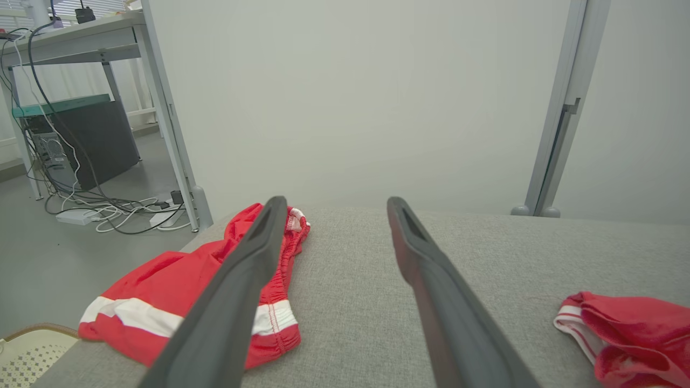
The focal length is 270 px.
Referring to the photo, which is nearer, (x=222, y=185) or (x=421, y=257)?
(x=421, y=257)

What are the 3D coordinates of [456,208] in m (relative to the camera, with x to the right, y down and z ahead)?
(0.290, 0.055, 0.699)

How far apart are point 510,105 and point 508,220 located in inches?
12.63

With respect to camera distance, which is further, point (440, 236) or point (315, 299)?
point (440, 236)

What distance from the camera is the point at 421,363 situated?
0.649 ft

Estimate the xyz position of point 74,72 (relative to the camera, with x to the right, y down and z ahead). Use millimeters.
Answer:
(-2388, -1013, 2179)

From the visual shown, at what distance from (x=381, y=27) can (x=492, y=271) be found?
0.530 metres

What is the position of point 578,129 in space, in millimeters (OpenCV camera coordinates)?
(508, -129, 564)

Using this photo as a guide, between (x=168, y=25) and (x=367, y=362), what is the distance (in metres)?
0.870

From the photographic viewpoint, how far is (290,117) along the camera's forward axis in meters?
0.699

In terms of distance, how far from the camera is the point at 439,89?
1.946 ft

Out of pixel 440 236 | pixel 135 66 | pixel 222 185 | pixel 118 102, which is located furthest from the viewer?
pixel 135 66

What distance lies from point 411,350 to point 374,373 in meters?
0.035

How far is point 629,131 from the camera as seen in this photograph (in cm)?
54.1

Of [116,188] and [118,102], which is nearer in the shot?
[116,188]

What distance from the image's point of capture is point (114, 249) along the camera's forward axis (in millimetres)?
1006

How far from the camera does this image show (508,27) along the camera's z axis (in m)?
0.518

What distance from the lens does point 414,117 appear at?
63.0 cm

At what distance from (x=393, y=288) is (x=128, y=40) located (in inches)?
47.17

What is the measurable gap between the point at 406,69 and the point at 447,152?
0.718ft

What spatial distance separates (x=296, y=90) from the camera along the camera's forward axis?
26.20 inches

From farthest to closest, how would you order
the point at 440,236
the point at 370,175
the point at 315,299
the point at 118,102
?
the point at 118,102 → the point at 370,175 → the point at 440,236 → the point at 315,299

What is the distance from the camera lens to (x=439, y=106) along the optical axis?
609 millimetres
